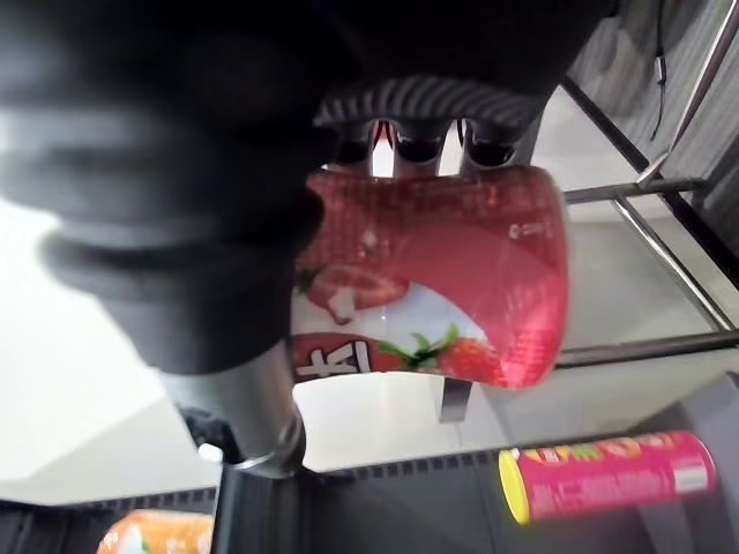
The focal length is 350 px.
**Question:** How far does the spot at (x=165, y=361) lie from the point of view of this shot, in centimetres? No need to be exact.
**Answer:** ~6 centimetres

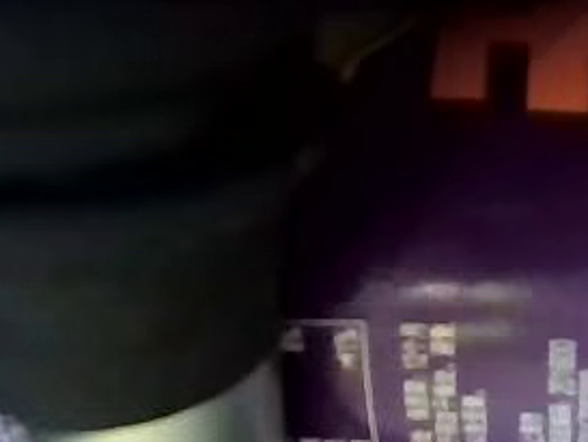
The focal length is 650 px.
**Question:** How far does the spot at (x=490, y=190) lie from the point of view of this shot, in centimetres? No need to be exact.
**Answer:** ~7 centimetres

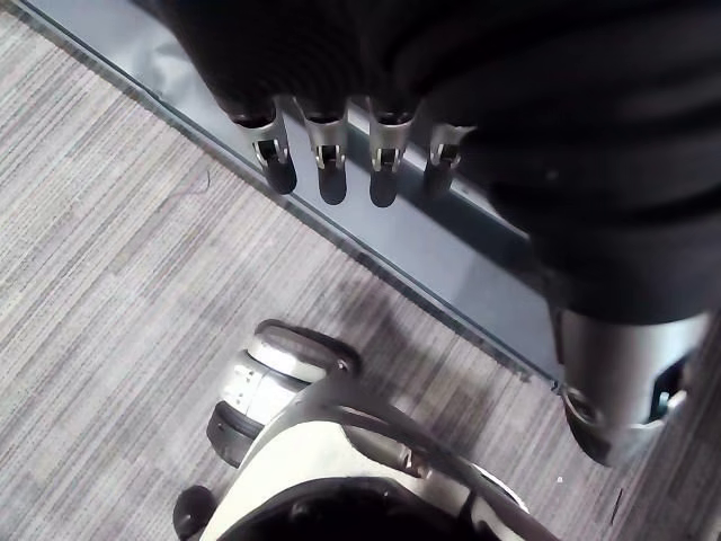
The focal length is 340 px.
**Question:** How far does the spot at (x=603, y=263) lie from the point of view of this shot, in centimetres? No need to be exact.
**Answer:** ~7 centimetres

